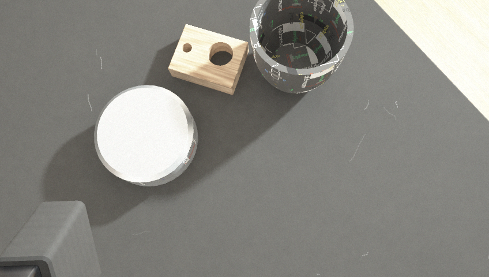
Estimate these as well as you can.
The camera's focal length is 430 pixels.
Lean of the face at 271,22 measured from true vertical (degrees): 8
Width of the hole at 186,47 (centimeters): 1
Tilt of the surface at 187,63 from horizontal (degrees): 0
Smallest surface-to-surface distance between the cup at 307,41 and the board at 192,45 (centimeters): 1
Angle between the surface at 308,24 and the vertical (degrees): 12
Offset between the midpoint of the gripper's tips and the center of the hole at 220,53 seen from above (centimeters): 17
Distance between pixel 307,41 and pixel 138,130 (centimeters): 18
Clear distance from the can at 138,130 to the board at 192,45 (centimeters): 2
